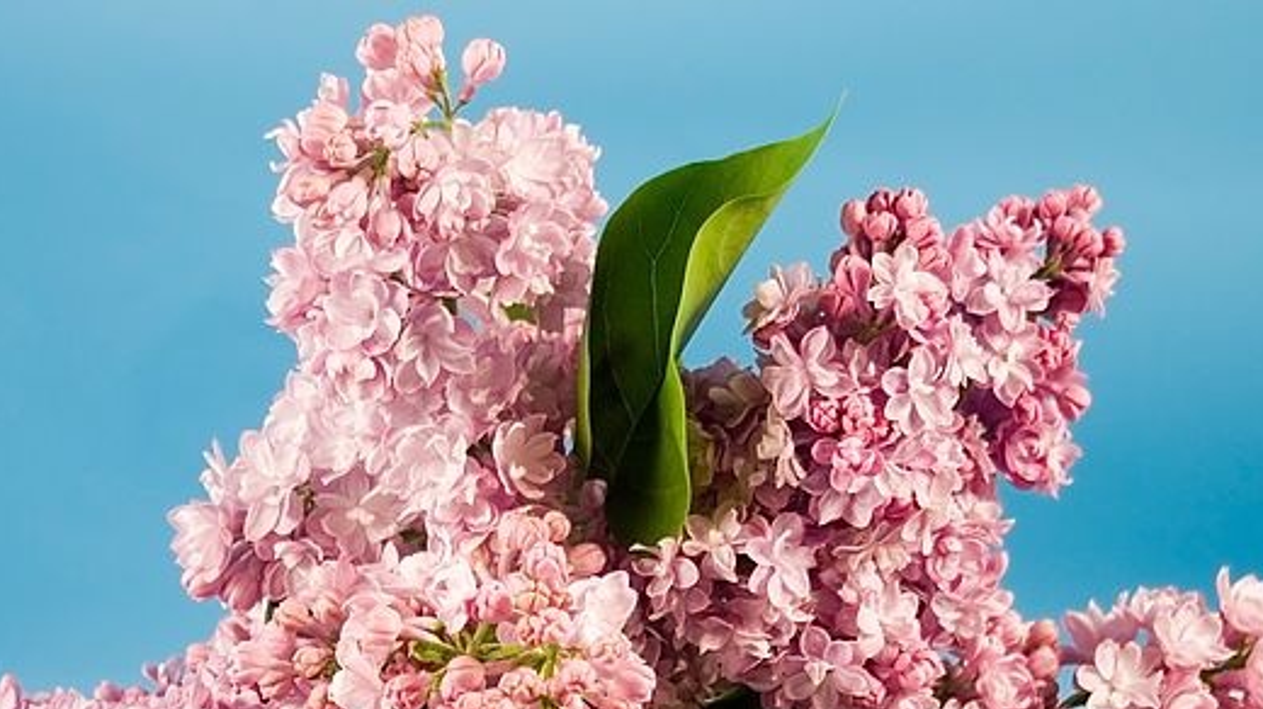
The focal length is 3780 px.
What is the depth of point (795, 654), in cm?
79.0
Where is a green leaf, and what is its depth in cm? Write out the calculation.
Location: (659, 321)
Edge pixels: (615, 535), (717, 161)
Apparent span = √((717 - 615)² + (535 - 161)²) = 388 px
True span ≈ 8.1 cm
Depth = focal length · true span / apparent span = 3780 · 8.1 / 388 = 78.9 cm
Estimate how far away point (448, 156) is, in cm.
75.4
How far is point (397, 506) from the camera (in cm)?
77.3
